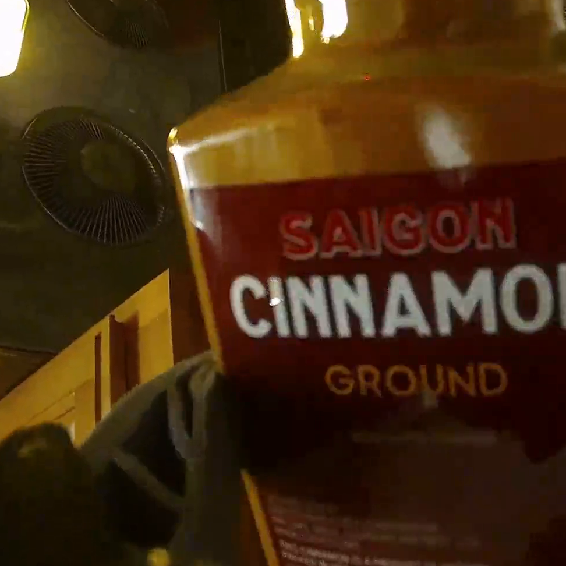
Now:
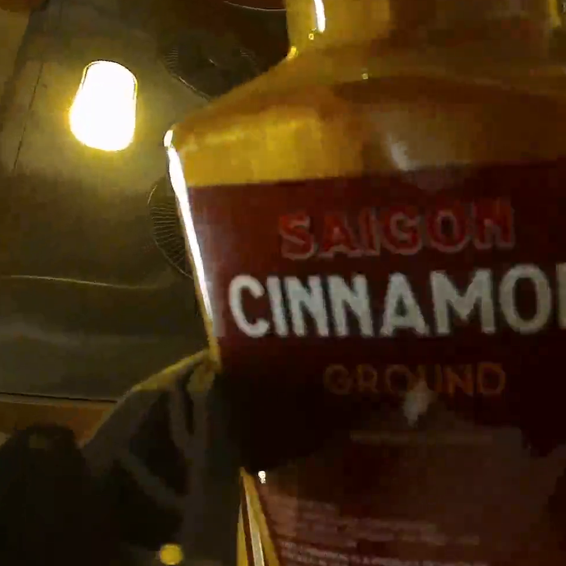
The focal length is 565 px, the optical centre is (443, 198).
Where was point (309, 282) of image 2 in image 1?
moved
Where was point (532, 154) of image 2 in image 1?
moved
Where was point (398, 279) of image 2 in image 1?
moved
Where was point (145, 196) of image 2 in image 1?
[22, 128]
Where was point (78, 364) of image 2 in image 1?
out of view
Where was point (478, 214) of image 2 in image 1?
moved
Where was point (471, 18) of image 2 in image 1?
moved
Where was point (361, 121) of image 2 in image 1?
moved
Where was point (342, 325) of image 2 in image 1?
moved
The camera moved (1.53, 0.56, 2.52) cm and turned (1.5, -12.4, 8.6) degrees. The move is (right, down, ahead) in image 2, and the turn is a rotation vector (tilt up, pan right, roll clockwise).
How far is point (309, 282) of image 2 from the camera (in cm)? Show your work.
In image 1: it moved, so can't triangulate
Estimated depth ≈ 8.5 cm
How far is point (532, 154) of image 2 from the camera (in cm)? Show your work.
In image 1: it moved, so can't triangulate
Estimated depth ≈ 7.6 cm
